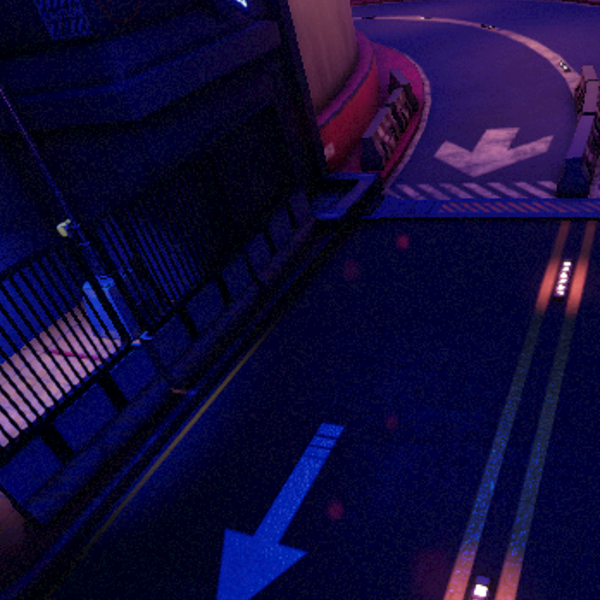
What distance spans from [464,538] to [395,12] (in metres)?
39.3

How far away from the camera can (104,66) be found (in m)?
9.20

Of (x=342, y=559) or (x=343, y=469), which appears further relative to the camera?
(x=343, y=469)

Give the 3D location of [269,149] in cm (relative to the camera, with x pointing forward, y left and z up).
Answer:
(1222, 54, 310)

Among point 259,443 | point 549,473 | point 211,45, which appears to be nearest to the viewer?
point 549,473

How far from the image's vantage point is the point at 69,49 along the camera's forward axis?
9654mm

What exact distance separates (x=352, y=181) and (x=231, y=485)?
8.95m

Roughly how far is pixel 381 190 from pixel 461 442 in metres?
8.59

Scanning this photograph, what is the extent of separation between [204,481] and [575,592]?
4.71m

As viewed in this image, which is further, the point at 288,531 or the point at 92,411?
the point at 92,411

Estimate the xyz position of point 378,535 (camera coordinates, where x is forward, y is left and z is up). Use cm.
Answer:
(592, -90, -267)

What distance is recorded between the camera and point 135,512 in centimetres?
728

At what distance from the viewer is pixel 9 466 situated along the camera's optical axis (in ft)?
22.8

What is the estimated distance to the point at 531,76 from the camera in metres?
19.2

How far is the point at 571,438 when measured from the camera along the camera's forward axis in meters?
6.23

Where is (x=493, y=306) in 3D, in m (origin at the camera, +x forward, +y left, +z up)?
(8.88, -3.26, -0.12)

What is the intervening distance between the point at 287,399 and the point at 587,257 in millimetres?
5817

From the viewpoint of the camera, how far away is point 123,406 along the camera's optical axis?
8296 millimetres

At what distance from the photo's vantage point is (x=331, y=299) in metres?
10.4

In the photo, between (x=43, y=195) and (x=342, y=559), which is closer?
(x=342, y=559)

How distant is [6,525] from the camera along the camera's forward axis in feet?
24.6

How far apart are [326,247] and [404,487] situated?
6.54 metres

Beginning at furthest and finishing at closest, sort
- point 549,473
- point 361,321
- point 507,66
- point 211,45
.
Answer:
point 507,66, point 211,45, point 361,321, point 549,473
